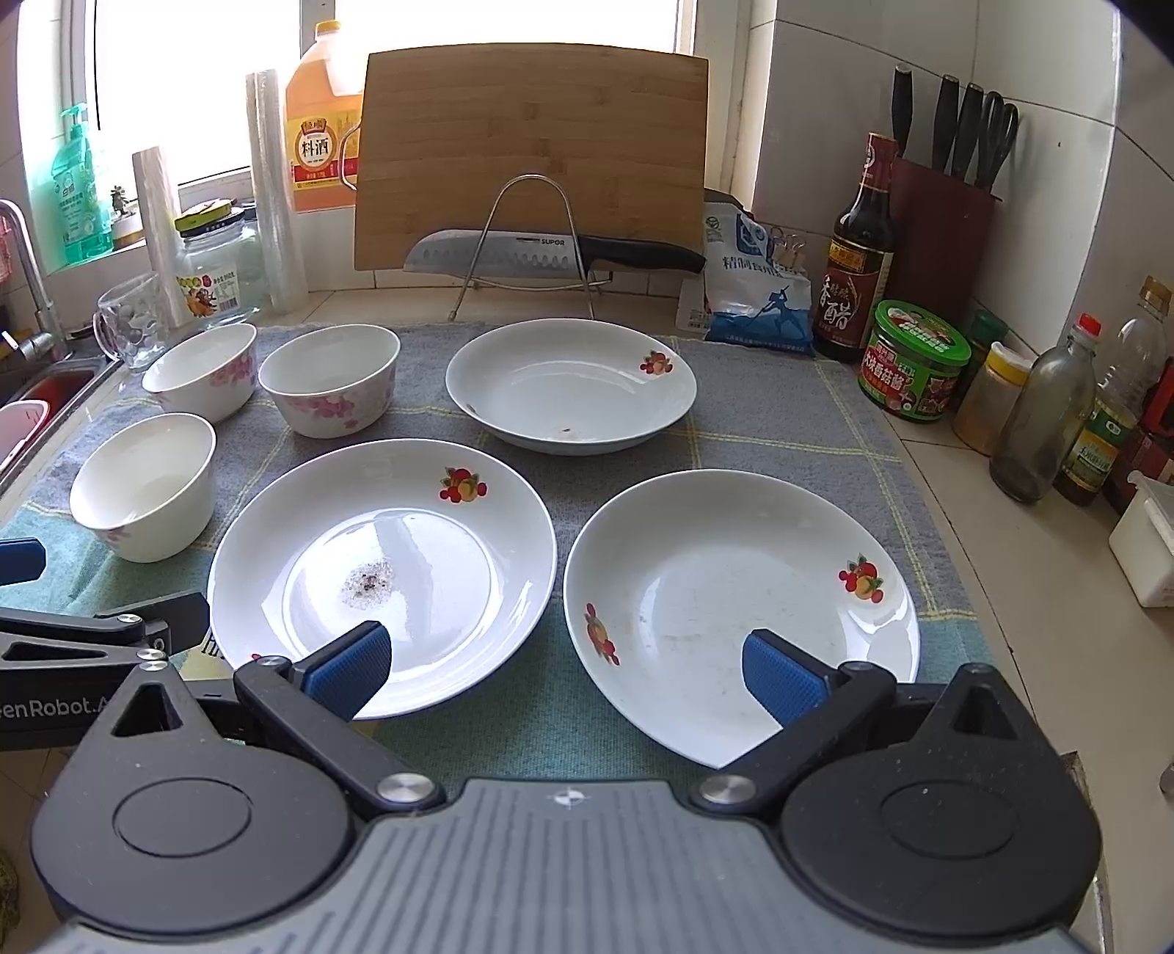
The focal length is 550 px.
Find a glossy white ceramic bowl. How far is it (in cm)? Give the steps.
Location: (552, 385)
Endpoints: (447, 387), (695, 387)
Apparent size = 695 − 447 = 248 px
True size ≈ 17.7 cm
Distance from the camera = focal length × true size / apparent size = 550 × 17.7 / 248 = 39.3 cm
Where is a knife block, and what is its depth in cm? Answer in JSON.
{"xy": [943, 216], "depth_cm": 39.0}
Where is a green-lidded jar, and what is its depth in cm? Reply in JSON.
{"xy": [915, 356], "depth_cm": 39.4}
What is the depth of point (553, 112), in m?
0.43
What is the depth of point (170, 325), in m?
0.50
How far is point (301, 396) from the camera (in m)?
0.31
